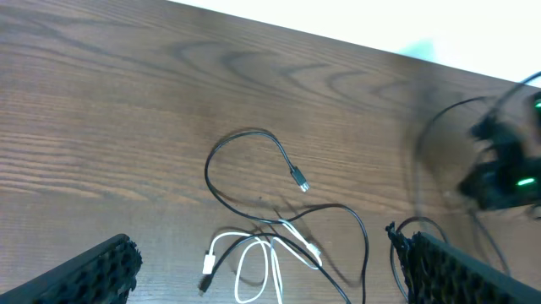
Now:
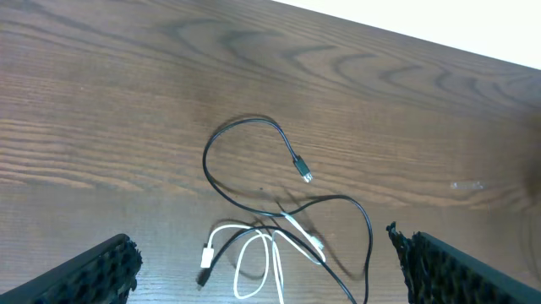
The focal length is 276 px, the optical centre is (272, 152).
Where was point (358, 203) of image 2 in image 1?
[354, 212]
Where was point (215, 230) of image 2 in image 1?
[216, 237]
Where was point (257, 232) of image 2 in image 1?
[256, 239]
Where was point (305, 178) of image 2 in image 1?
[302, 188]
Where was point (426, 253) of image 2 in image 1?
on the gripper
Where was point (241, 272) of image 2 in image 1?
[241, 278]
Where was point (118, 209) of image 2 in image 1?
[125, 218]
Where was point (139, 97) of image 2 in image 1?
[146, 113]
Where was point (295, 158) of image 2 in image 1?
[292, 168]
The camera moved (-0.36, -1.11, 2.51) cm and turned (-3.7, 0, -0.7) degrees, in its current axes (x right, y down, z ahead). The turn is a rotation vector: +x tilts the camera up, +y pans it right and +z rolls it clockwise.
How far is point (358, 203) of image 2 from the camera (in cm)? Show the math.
In image 1: (354, 212)
Lens distortion: small
Without the rotation = (354, 212) rotated by (3.7, 0, 0.7) degrees = (352, 195)
Disparity in y = 195 - 203 = -8 px, too small to triangulate
Depth ≈ 46.9 cm
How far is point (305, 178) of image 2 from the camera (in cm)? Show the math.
In image 1: (302, 188)
Lens distortion: small
Without the rotation = (302, 188) rotated by (3.7, 0, 0.7) degrees = (301, 170)
Disparity in y = 170 - 178 = -8 px, too small to triangulate
Depth ≈ 44.7 cm
